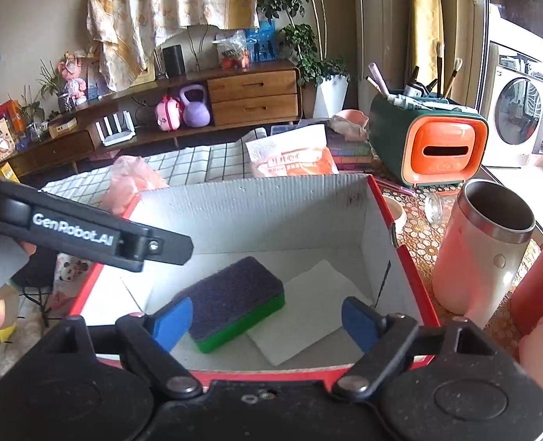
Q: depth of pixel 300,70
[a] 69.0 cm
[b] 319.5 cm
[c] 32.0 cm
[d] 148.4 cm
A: [d]
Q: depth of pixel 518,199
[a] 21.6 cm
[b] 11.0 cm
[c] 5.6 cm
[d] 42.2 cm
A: [a]
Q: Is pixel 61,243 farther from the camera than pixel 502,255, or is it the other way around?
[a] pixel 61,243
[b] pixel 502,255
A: [b]
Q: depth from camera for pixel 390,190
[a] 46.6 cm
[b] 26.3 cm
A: [a]
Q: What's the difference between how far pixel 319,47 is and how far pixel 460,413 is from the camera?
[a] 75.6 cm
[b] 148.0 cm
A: [b]
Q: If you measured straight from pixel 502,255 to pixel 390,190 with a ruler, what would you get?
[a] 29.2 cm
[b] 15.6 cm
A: [a]
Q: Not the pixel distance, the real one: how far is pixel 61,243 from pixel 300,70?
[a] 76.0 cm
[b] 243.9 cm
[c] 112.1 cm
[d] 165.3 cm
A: [d]
